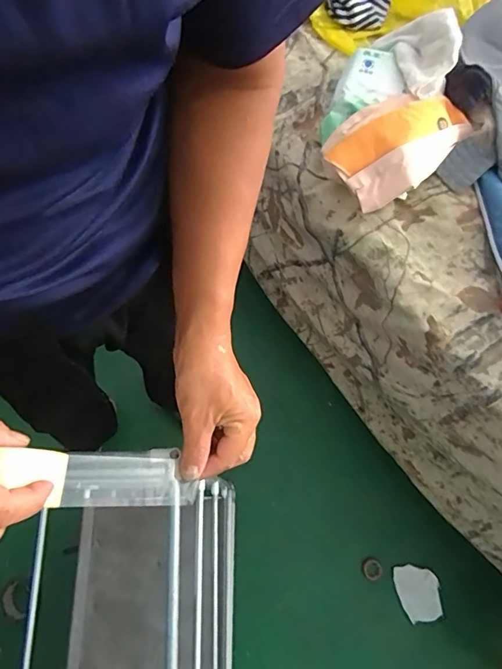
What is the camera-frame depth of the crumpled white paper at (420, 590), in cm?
113.4
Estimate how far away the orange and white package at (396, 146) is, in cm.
71.7
